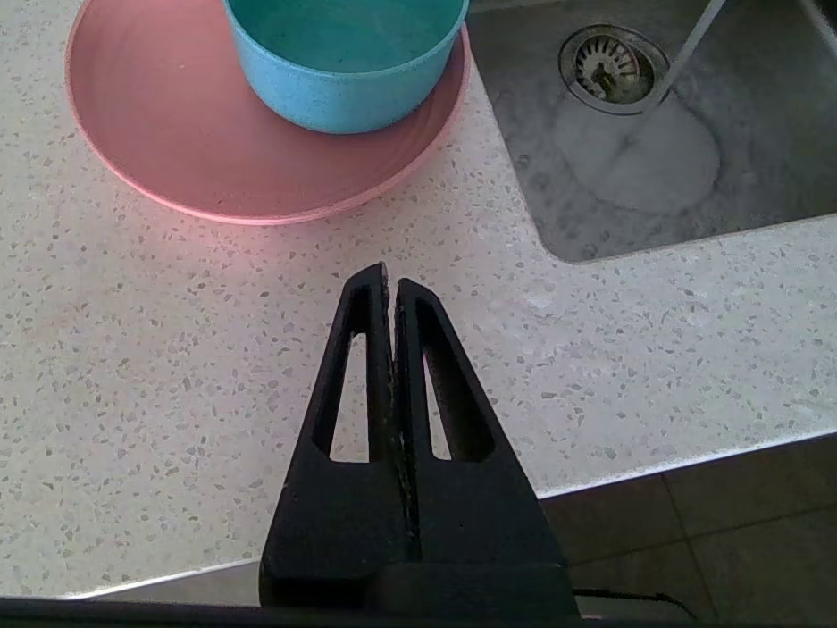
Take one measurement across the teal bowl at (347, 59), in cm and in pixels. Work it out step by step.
Physical size ≈ 9.5 cm
Edge pixels: (239, 59), (447, 59)
Size in pixels = 447 − 239 = 208 px
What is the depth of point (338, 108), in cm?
27.0
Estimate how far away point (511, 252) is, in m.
0.287
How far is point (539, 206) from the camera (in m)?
0.297
